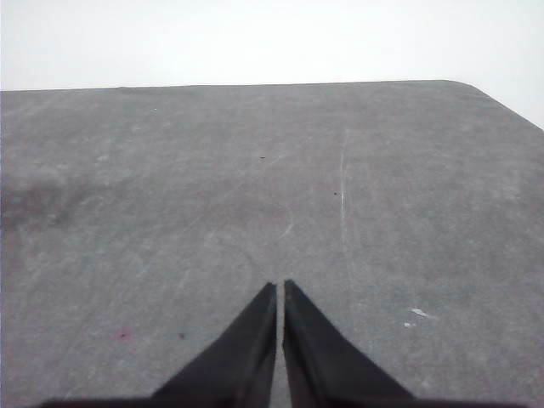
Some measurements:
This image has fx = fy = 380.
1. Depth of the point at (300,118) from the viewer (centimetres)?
56.6 centimeters
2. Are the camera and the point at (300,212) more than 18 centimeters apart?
yes
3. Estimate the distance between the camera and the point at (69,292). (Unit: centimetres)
27.8 centimeters
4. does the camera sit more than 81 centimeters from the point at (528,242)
no
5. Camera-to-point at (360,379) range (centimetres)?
7.2 centimeters
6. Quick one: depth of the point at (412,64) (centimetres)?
69.8 centimeters
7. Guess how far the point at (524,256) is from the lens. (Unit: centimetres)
31.0 centimeters
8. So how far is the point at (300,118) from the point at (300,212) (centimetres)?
24.5 centimeters
